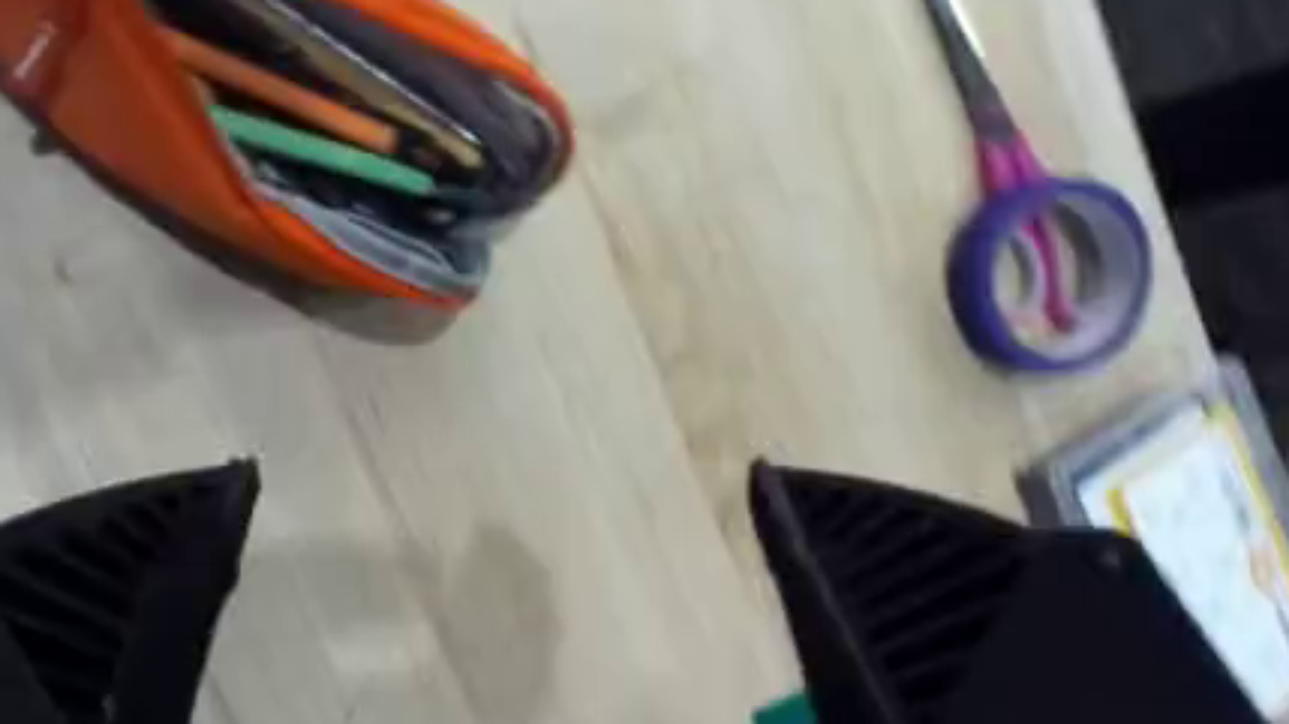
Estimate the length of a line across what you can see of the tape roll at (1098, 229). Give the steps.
Physical size ≈ 10.1 cm
Edges: (947, 274), (1149, 274)
Size in the image = 1149 - 947 = 202 px
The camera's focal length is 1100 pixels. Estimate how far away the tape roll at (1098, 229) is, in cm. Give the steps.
Distance from the camera = focal length · physical size / size in the image = 1100 · 10.1 / 202 = 55.0 cm
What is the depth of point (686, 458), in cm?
49.4
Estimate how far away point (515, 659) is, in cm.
46.5
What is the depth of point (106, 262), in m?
0.417
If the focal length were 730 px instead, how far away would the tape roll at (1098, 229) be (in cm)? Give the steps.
Distance from the camera = focal length · physical size / size in the image = 730 · 10.1 / 202 = 36.5 cm
